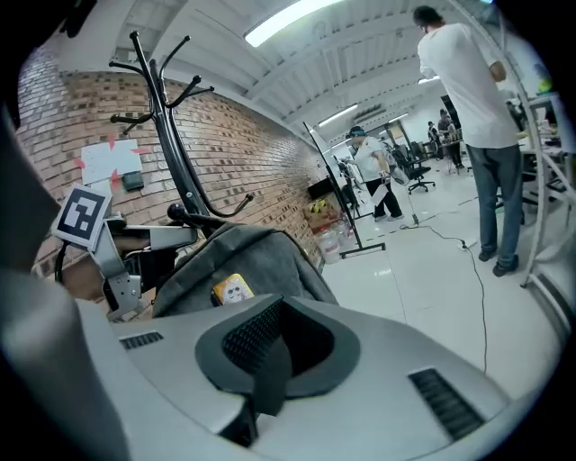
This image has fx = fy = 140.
How far away does point (303, 115) sit from the point where this was shot? -> 8.7 feet
How far away does point (293, 311) sit from the point where this was shot? -> 0.3 feet
How far away does point (382, 242) sit from the point where this was shot? -> 4.7 feet
How far away does point (332, 266) sit from the point where this was shot? -> 5.3 feet
How far away does point (252, 105) sit from the point where this was shot? -> 5.2 feet
How far away does point (316, 105) sit from the point where this was shot? -> 7.7 feet
So how far away from us is point (303, 184) in this picture? -> 6.8 feet
